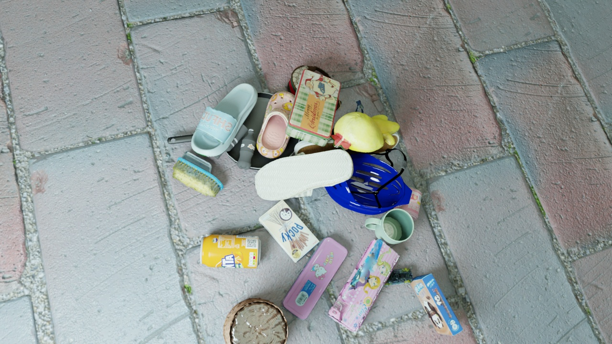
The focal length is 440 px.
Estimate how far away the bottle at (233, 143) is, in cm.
114.9
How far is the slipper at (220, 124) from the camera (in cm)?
113.2
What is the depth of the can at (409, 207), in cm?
118.1
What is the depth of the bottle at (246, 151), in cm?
114.8
